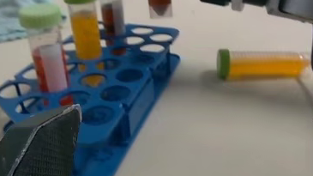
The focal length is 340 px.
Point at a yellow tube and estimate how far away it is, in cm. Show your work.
Position in the image: (270, 63)
Edge pixels: (216, 64), (306, 68)
Size in the image = √((306 - 216)² + (68 - 64)²) = 90 px
Physical size ≈ 10.8 cm
Depth = focal length · physical size / size in the image = 340 · 10.8 / 90 = 40.8 cm
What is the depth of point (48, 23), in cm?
27.4
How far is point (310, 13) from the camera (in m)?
0.321
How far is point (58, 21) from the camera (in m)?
0.284
